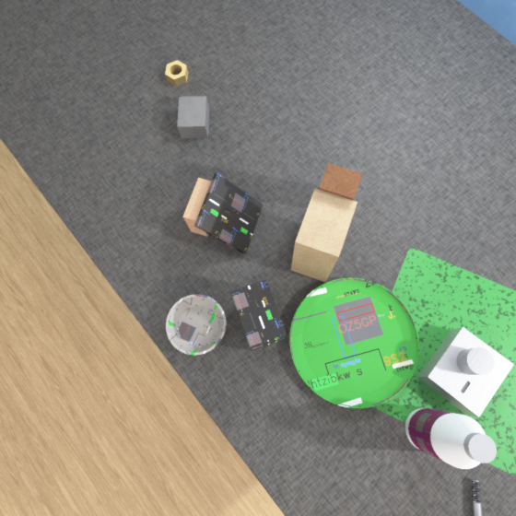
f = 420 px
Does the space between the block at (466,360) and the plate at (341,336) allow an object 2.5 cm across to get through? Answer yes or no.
no
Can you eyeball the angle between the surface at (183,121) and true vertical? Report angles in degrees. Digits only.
90
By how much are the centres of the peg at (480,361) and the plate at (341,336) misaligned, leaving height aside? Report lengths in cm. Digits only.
16.5
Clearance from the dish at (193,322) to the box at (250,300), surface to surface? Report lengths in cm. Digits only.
2.2
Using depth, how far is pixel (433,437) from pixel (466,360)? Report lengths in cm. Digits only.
12.4
